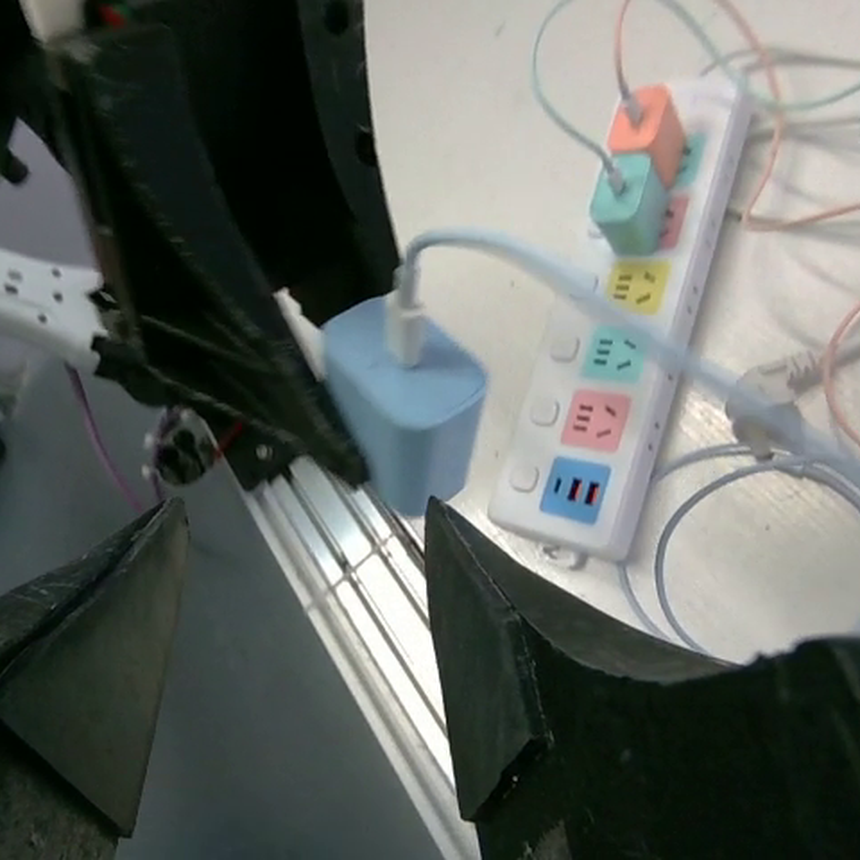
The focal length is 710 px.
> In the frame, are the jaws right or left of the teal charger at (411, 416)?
left
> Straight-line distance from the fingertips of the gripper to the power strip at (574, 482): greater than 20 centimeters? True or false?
true
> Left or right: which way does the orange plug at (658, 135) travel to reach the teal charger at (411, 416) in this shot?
left
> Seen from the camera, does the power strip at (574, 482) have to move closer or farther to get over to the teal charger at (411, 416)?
closer
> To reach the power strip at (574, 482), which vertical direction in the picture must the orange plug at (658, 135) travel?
down
